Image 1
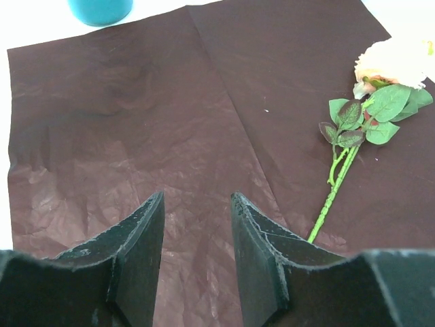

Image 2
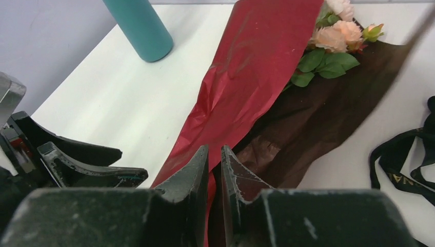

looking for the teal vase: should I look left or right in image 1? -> left
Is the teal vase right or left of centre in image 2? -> left
